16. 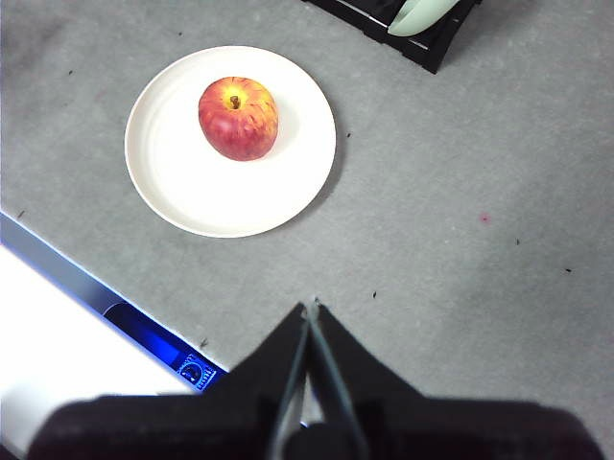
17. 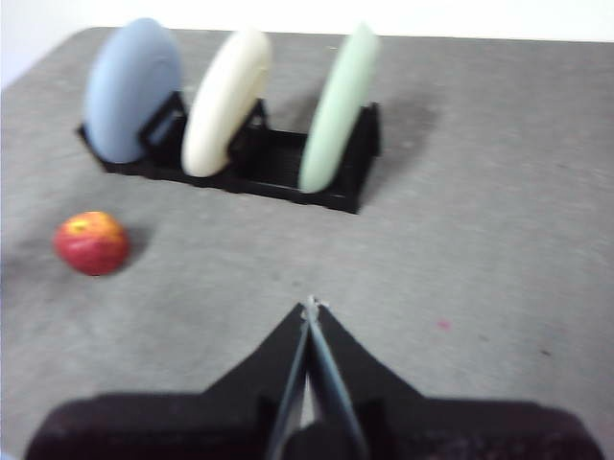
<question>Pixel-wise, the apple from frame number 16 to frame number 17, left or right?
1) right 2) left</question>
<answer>2)</answer>
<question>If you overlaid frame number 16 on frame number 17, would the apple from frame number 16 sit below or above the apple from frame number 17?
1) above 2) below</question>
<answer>1)</answer>
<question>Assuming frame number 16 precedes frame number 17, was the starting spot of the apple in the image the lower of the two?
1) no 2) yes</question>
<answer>1)</answer>
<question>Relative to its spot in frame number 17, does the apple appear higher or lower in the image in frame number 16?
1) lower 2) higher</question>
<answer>2)</answer>
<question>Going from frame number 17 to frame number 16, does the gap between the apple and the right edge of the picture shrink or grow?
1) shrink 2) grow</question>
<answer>1)</answer>
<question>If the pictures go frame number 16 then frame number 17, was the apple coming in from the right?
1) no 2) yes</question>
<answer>2)</answer>
